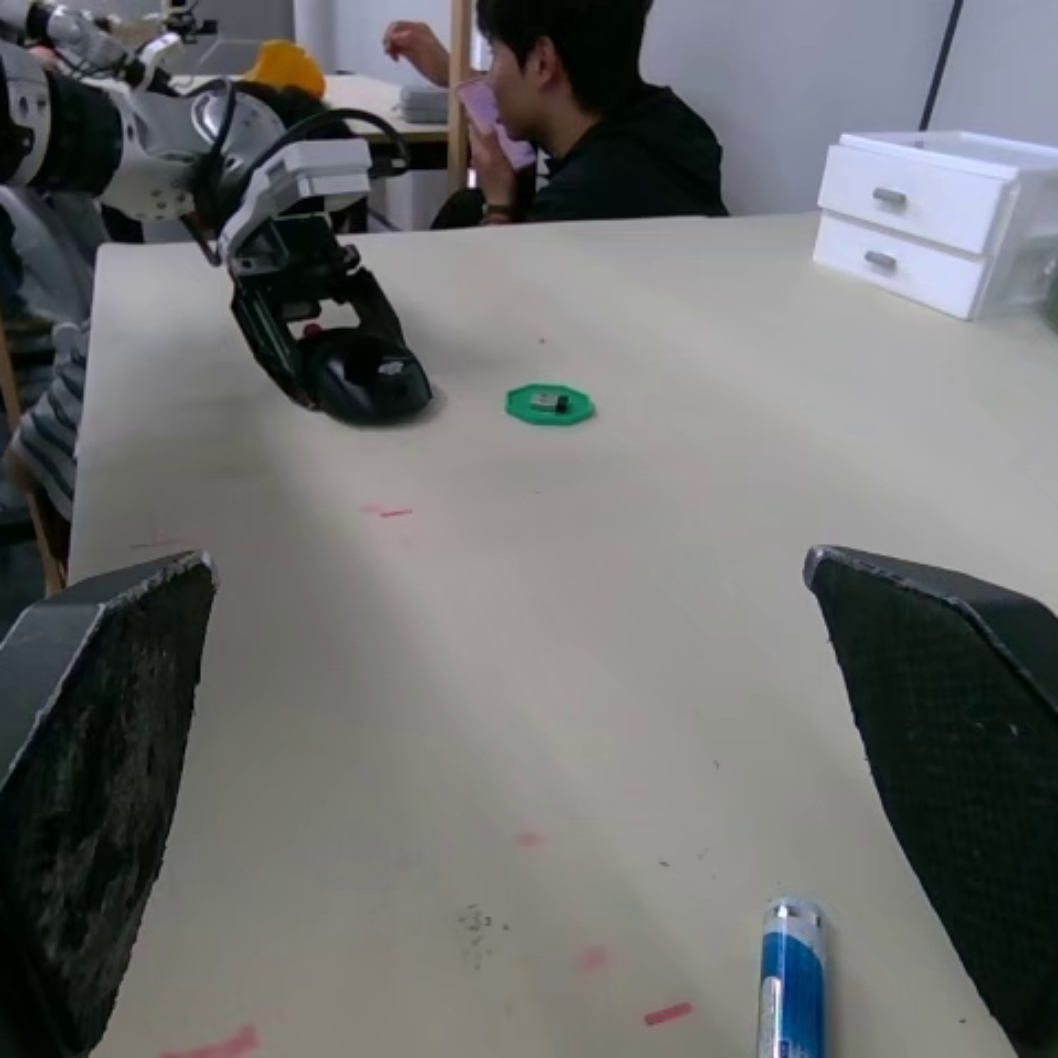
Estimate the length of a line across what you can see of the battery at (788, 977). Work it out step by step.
Physical span ≈ 1.5 cm
Edges: (761, 977), (827, 977)
Span in the image = 827 - 761 = 66 px
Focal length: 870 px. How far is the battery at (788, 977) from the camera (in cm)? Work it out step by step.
Distance from the camera = focal length · physical span / span in the image = 870 · 1.5 / 66 = 19.8 cm
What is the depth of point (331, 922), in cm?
20.5
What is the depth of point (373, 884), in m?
0.214
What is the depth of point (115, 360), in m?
0.521
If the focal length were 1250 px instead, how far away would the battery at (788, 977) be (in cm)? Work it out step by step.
Distance from the camera = focal length · physical span / span in the image = 1250 · 1.5 / 66 = 28.4 cm
